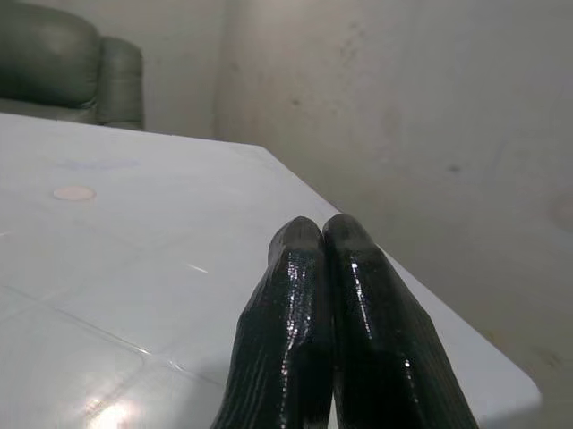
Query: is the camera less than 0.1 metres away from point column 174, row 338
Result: No.
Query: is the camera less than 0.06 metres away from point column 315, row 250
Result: No.
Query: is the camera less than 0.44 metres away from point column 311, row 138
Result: No.
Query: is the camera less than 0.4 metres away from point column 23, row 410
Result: Yes.
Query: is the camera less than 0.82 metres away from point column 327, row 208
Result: Yes.
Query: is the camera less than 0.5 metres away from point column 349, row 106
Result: No.
